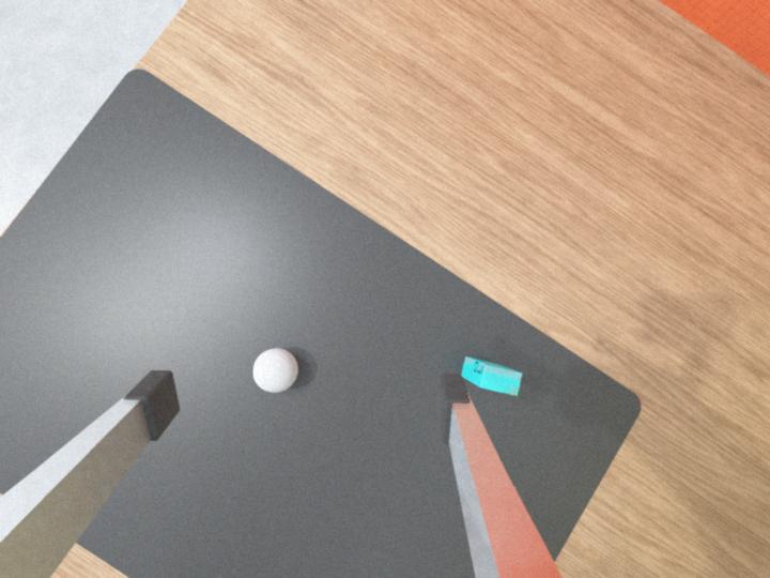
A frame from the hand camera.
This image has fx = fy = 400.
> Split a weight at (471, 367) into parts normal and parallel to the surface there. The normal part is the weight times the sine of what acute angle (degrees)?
0°.
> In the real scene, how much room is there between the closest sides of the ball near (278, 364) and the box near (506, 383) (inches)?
7 inches.
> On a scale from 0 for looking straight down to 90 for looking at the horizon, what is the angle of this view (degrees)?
5°.
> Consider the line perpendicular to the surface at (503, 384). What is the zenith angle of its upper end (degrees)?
0°.
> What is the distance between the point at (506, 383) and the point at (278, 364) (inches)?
8 inches.
